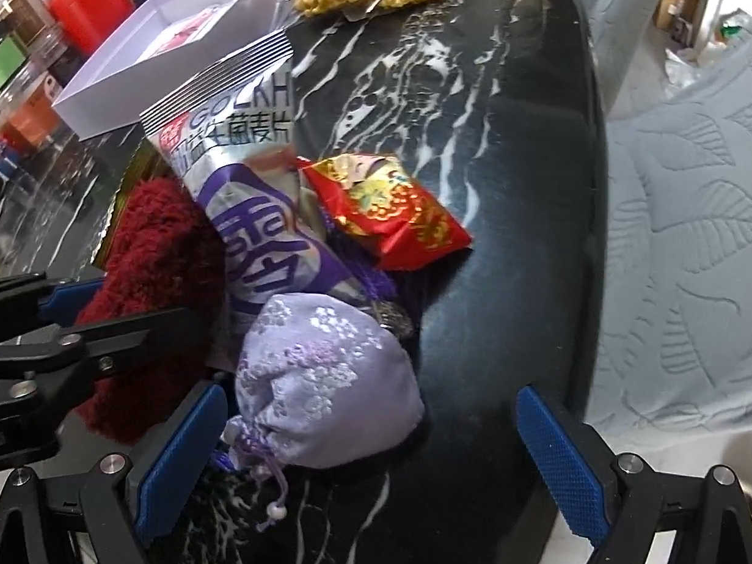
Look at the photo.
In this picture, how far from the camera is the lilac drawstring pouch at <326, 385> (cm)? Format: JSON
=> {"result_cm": 10.3}
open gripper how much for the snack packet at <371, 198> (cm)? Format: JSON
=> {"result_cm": 3.2}
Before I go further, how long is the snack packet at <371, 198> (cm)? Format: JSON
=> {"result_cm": 5.9}
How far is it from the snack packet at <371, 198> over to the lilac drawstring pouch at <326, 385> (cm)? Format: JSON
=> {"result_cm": 7.2}
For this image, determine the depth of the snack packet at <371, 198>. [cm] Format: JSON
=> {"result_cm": 14.0}
